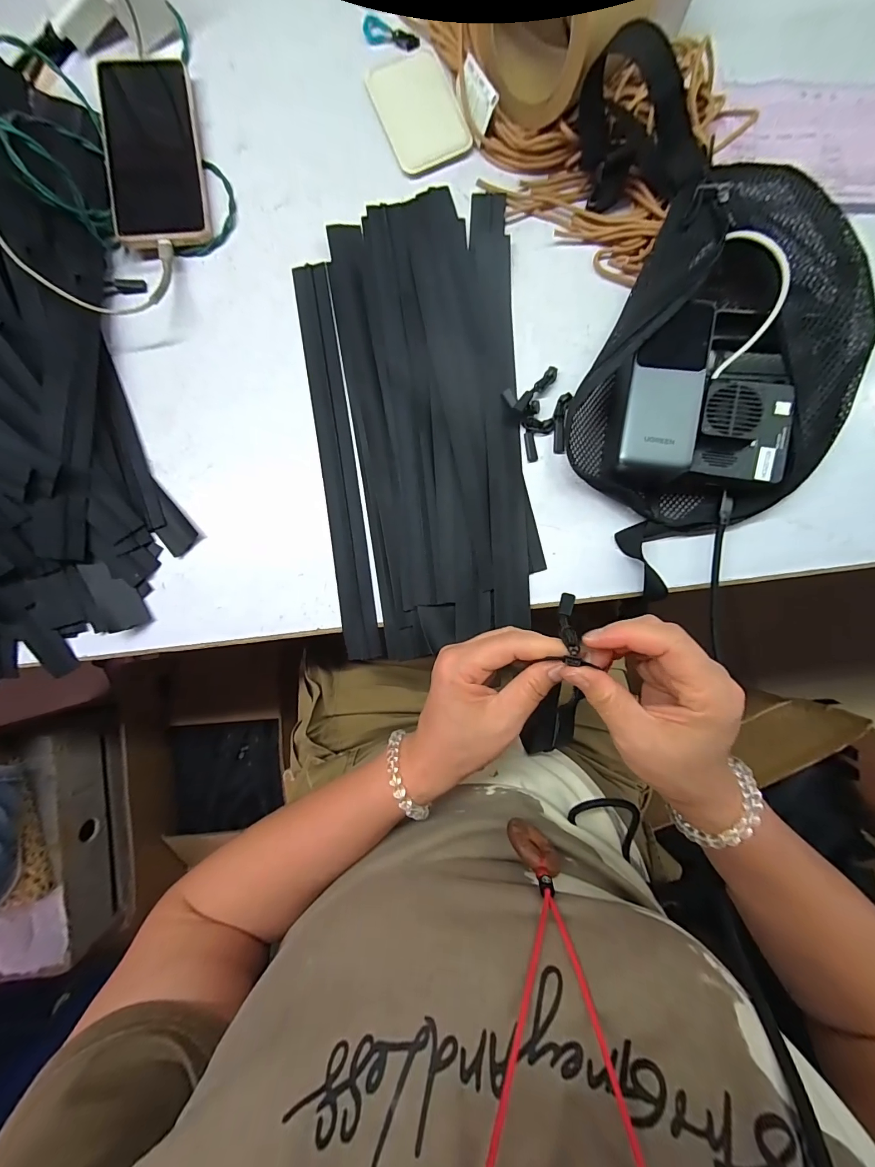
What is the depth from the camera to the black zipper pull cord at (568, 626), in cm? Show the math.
Opposite edges: (565, 592), (573, 666)
Real size across the line of sight ≈ 4.8 cm
Size in the image = √((573 − 565)² + (666 − 592)²) = 74 px
Focal length ≈ 390 px
Distance from the camera = focal length × real size / size in the image = 390 × 4.8 / 74 = 25.3 cm
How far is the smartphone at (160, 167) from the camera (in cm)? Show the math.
Opposite edges: (130, 59), (155, 251)
Real size across the line of sight ≈ 17.2 cm
Size in the image = √((155 − 130)² + (251 − 59)²) = 194 px
Distance from the camera = focal length × real size / size in the image = 390 × 17.2 / 194 = 34.6 cm
